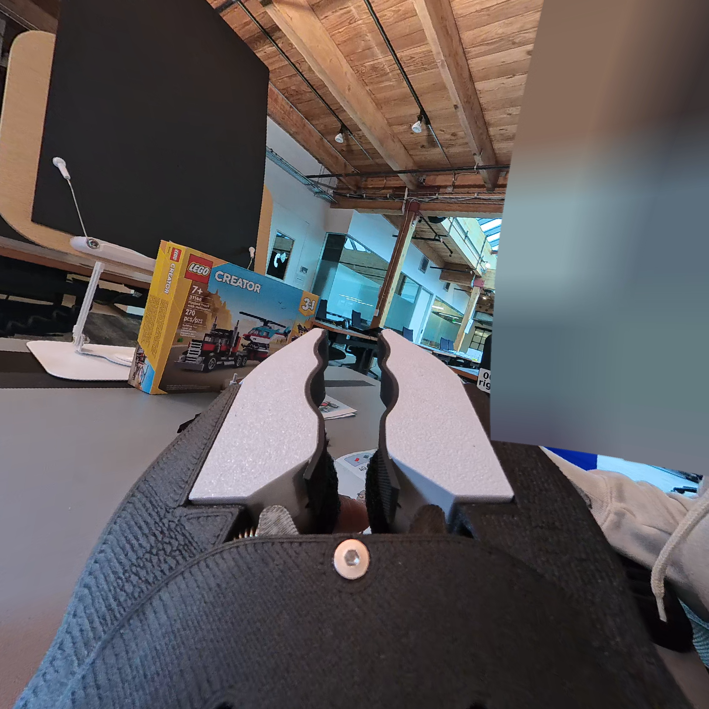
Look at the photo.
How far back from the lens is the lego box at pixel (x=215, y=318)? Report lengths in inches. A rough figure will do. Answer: 16 inches
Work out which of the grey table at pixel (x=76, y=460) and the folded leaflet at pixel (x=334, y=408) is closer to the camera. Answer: The grey table
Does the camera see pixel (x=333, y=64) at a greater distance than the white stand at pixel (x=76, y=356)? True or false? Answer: True
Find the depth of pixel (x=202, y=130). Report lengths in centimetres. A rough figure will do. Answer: 47 centimetres
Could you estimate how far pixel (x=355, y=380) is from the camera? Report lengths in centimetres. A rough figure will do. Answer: 88 centimetres
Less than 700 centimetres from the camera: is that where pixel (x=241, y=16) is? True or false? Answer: True
